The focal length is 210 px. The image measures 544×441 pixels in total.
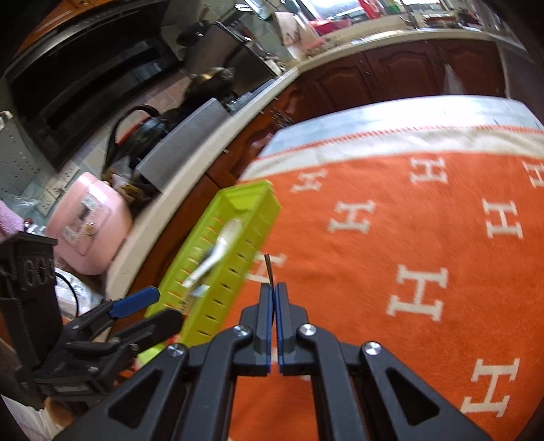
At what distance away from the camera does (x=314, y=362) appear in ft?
0.205

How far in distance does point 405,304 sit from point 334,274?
7.6cm

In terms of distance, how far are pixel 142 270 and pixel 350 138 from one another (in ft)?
1.552

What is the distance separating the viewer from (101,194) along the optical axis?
372mm

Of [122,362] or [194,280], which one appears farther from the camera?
[194,280]

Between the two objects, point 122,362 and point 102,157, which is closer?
point 122,362

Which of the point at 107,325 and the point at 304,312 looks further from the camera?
the point at 107,325

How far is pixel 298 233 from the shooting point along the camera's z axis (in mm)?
252

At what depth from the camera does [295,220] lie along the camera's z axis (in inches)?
10.64

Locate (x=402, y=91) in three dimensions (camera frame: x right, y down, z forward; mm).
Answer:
(617, -632, 719)

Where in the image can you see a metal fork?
[269, 269]

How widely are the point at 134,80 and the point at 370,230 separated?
1.183m

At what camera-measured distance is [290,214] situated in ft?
0.930

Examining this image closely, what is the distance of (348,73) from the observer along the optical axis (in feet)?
2.573

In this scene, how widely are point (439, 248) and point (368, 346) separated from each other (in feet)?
0.442

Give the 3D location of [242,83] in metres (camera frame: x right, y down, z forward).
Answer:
(-0.157, -0.738, 0.942)

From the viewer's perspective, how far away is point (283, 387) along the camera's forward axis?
136mm

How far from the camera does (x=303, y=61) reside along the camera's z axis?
0.960m

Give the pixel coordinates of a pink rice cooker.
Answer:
(89, 227)
